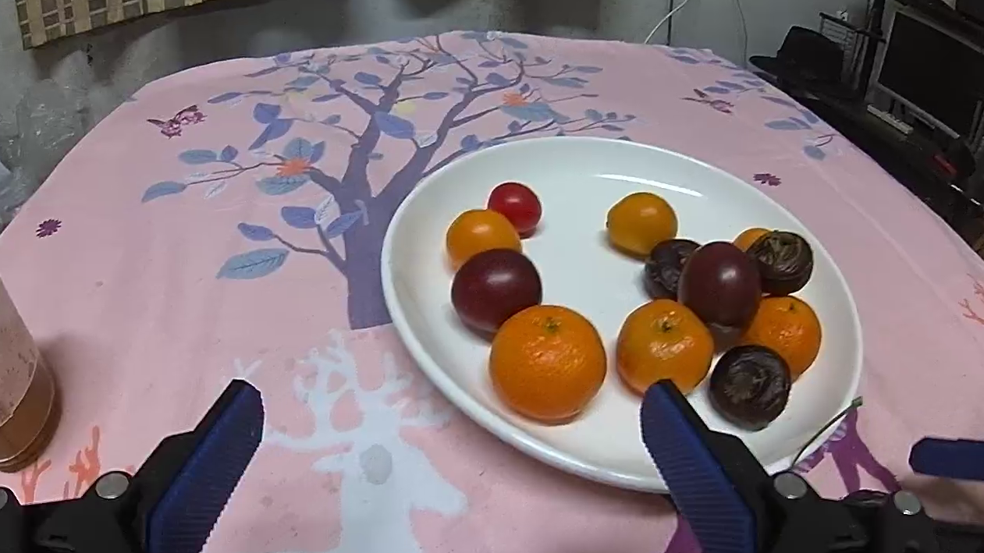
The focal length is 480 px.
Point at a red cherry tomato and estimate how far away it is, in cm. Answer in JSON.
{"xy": [511, 200], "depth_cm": 26.9}
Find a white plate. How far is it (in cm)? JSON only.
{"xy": [576, 179], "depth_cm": 31.7}
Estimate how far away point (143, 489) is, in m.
0.07
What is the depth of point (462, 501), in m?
0.16
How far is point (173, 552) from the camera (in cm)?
6.1
